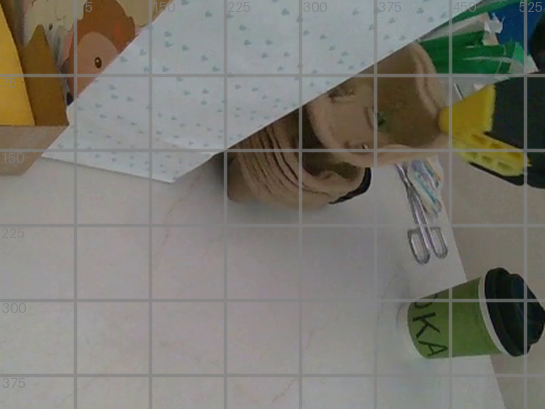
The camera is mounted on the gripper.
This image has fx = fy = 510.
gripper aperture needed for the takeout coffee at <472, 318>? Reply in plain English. The takeout coffee at <472, 318>: about 7.5 centimetres.
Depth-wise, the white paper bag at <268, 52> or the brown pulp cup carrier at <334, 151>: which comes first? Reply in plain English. The white paper bag is closer.
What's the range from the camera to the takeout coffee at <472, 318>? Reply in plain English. It's roughly 48.3 centimetres from the lens.
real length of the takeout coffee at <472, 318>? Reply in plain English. 12.8 centimetres.
